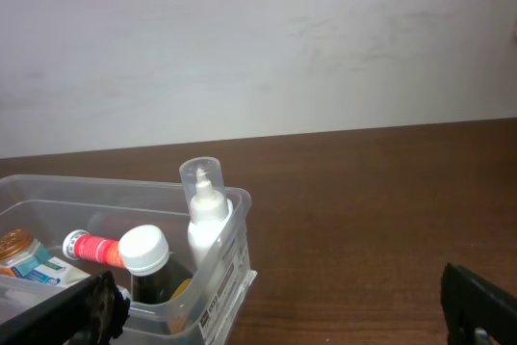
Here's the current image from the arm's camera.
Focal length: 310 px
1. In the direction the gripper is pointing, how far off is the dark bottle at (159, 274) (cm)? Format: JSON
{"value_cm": 8.7}
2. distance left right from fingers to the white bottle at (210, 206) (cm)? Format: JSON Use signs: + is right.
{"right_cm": -4.2}
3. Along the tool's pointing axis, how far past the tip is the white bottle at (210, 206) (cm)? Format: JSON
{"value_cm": 12.3}
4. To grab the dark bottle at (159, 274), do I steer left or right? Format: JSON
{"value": "left"}
